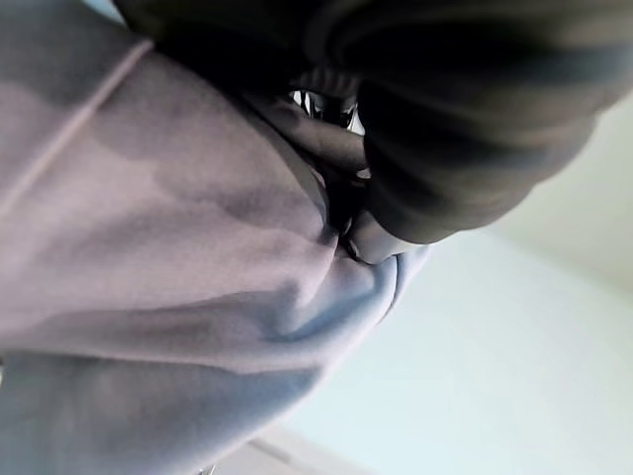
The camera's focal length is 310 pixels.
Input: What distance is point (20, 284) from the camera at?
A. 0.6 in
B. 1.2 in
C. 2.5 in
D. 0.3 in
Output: C. 2.5 in
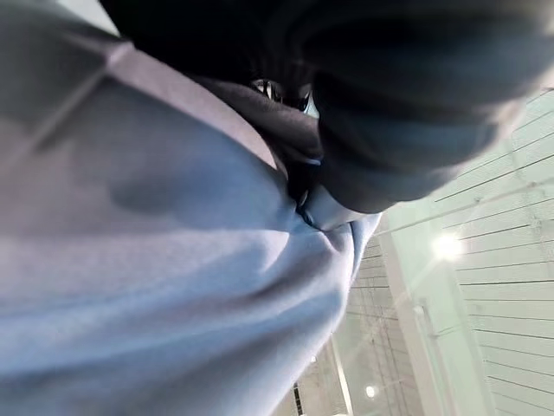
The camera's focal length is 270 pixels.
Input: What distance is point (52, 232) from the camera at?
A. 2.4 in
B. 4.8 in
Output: A. 2.4 in
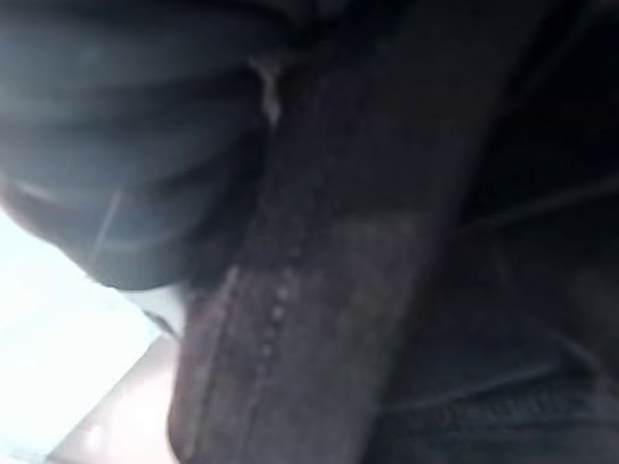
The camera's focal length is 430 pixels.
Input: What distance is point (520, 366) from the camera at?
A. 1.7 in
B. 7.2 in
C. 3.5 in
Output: C. 3.5 in
